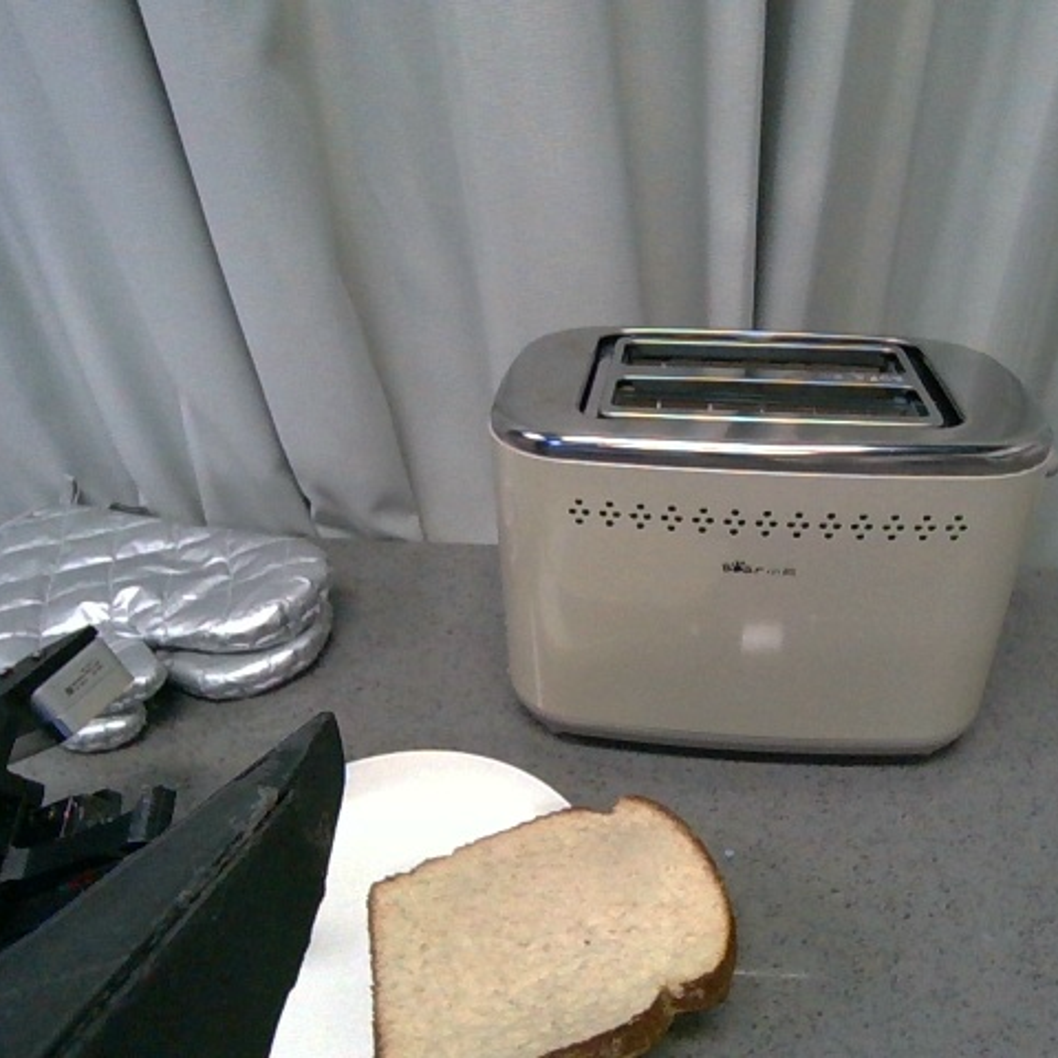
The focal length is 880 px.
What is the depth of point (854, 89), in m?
0.505
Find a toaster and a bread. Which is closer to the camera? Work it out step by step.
Toaster: pixel (763, 530), depth ≈ 37.9 cm
Bread: pixel (567, 931), depth ≈ 33.9 cm
Compare the depths: 33.9 < 37.9
Closer: bread
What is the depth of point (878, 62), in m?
0.503
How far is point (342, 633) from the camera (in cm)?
55.1
